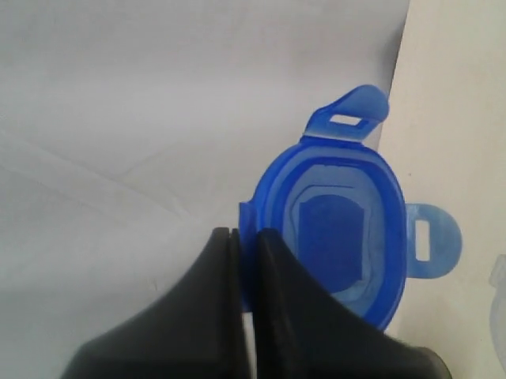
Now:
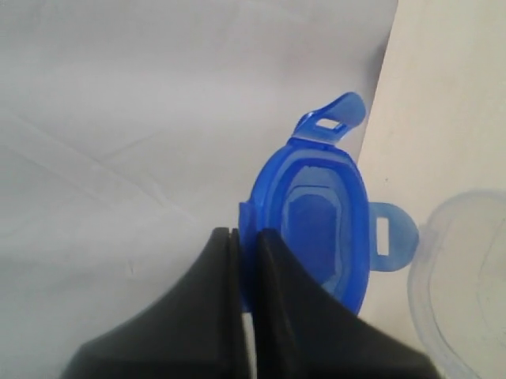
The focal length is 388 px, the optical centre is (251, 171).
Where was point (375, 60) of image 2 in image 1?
[391, 49]
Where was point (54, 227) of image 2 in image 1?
[71, 251]
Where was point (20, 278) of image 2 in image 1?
[40, 306]
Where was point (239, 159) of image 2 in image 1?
[256, 163]
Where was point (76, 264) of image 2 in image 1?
[97, 286]
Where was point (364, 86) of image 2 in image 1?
[381, 78]
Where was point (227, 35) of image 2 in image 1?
[238, 35]
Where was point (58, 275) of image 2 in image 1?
[79, 300]
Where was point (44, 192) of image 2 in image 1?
[58, 216]
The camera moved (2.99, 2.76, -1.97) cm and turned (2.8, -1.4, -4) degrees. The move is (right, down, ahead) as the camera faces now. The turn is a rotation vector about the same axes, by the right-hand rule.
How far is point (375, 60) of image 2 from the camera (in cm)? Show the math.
In image 1: (391, 49)
Lens distortion: small
Without the rotation = (391, 49) rotated by (-2.8, 1.4, 4) degrees = (407, 79)
Shift in x = 407 - 375 = 32 px
Pixels from centre = 407 - 251 = 156 px
Depth = (focal length · move right - pixels from centre · move ahead) / shift = (388 · 2.99 - 156 · (-1.97)) / 32 = (1160.12 - (-307.32)) / 32 = 1467.44 / 32 = 45.9 cm
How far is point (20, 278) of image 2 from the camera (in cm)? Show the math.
In image 1: (40, 306)
Lens distortion: small
Without the rotation = (40, 306) rotated by (-2.8, 1.4, 4) degrees = (39, 311)
Shift in y = 311 - 278 = 33 px
Pixels from centre = 311 - 171 = 140 px
Depth = (focal length · move down - pixels from centre · move ahead) / shift = (388 · 2.76 - 140 · (-1.97)) / 33 = (1070.88 - (-275.8)) / 33 = 1346.68 / 33 = 40.8 cm
